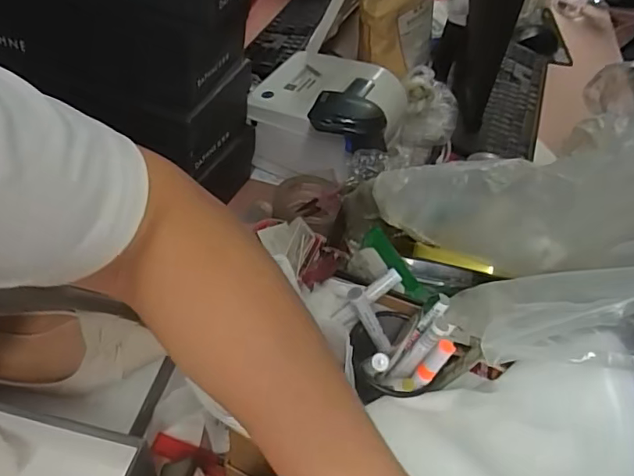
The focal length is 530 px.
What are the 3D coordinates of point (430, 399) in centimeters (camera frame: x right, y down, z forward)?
(10.0, 14.3, 47.1)

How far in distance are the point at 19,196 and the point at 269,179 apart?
2.007 ft

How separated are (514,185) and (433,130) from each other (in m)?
0.412

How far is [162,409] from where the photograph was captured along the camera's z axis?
0.505 m

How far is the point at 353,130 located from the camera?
58.8 cm

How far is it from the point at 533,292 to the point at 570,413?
0.369ft

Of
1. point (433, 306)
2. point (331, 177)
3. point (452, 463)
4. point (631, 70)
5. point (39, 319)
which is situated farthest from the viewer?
point (331, 177)

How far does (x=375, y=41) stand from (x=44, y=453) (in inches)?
28.50

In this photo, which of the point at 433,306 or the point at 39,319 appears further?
the point at 39,319

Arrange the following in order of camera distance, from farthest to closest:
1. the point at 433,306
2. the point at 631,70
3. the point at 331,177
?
the point at 331,177
the point at 631,70
the point at 433,306

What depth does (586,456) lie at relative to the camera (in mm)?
390

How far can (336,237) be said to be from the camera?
0.655 m

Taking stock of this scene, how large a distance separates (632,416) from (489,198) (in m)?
0.237

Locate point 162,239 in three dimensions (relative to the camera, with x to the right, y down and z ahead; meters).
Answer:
(-0.080, 0.001, 0.271)

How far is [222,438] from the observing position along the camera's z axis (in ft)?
1.726

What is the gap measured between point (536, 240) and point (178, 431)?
0.383m

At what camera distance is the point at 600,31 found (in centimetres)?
136.4

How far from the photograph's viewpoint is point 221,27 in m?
0.567

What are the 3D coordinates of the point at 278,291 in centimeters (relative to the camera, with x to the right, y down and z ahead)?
(-2.0, 2.8, 27.4)

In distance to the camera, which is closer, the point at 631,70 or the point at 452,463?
the point at 452,463

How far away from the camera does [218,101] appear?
2.319 feet

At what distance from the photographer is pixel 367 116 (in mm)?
612

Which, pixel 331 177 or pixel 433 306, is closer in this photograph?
pixel 433 306
